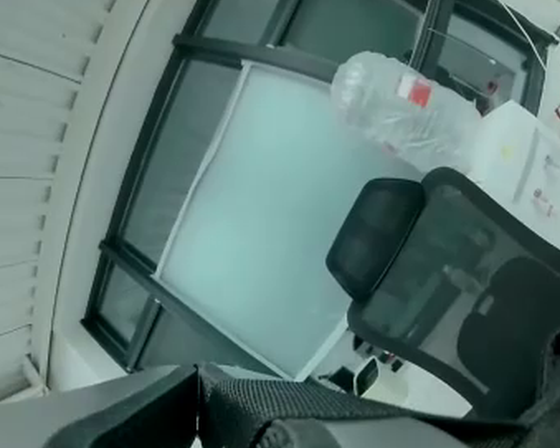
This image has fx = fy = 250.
Tell me the distance from the viewpoint to pixel (332, 142).
A: 4.6 ft B: 15.2 ft C: 8.3 ft
A
Give the depth of pixel (294, 172) relative to the camera.
A: 4.7 ft B: 2.5 ft
A
Calculate the distance from pixel (91, 144) to pixel (393, 344).
A: 49.7 ft B: 6.2 ft C: 24.8 ft D: 12.4 ft
B
Looking at this photo, what's the depth of pixel (417, 252)?
A: 2.3 ft B: 4.1 ft C: 1.3 ft D: 7.4 ft
A
Which one is more in the foreground, pixel (393, 344) or pixel (91, 144)?
A: pixel (91, 144) B: pixel (393, 344)
B
Compute the depth of pixel (342, 38) in camera coordinates.
A: 1.1 ft B: 2.2 ft C: 4.4 ft
C
In this picture, how far from the camera is pixel (293, 57)?
A: 2.6 ft B: 4.3 ft
B
Measure the straight-line distance from pixel (342, 38) to pixel (332, 142).
A: 3.0 ft B: 2.1 ft
B
